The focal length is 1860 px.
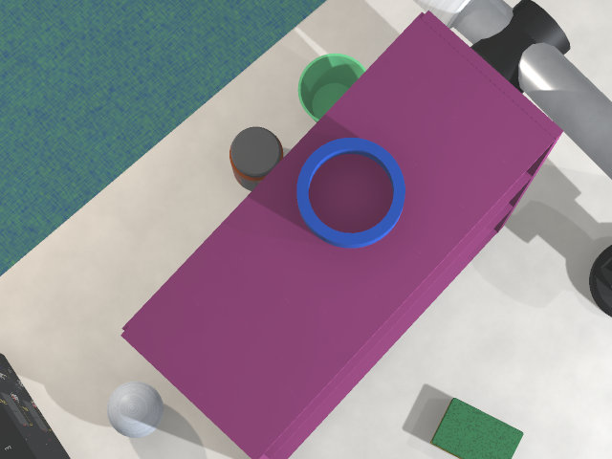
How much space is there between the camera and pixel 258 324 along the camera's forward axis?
1660 mm

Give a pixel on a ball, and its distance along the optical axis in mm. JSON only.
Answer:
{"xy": [135, 409], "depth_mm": 2167}

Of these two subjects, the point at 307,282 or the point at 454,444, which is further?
the point at 454,444

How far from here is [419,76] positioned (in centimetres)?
169.1

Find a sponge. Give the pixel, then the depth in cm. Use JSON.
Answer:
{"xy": [474, 433], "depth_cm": 219.4}

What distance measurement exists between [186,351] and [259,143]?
557mm

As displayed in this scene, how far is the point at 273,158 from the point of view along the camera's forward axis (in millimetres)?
2169

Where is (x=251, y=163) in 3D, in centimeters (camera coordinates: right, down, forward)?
(-6.3, -7.6, 216.8)

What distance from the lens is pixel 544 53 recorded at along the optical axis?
192.3 centimetres

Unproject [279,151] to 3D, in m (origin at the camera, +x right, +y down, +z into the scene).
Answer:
(-0.031, -0.091, 2.170)

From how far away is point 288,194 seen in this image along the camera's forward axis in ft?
5.50

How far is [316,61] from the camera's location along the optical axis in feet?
7.23

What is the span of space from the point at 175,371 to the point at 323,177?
0.22 m

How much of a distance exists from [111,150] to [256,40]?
0.29m

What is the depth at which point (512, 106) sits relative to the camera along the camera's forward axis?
1686 millimetres

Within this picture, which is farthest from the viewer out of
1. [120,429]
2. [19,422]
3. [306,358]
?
[120,429]

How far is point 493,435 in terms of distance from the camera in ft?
7.20

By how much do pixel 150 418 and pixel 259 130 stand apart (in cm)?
35.9

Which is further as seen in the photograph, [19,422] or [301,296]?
[19,422]
